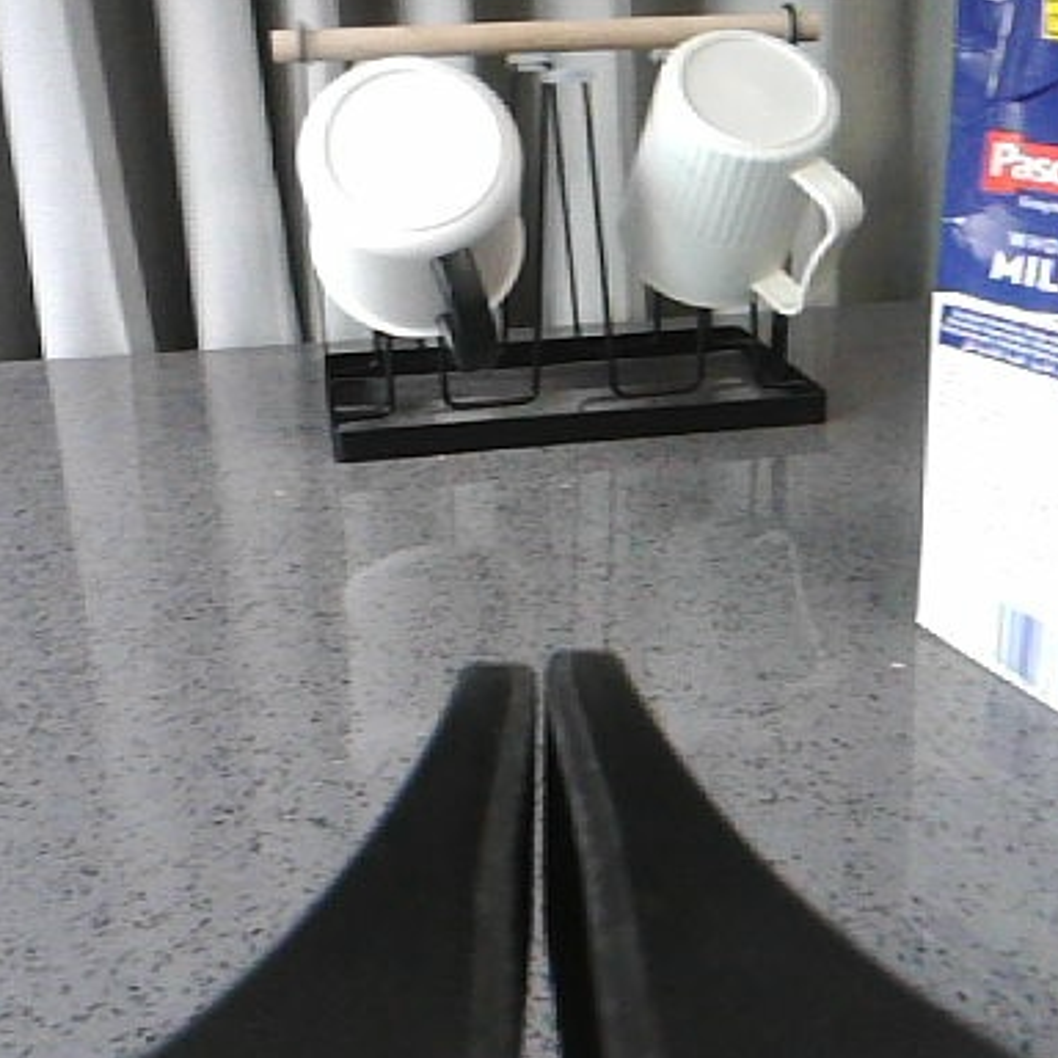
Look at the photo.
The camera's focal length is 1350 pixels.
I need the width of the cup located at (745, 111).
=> 3.7 inches
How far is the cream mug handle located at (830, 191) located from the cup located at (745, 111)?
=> 1.9 inches
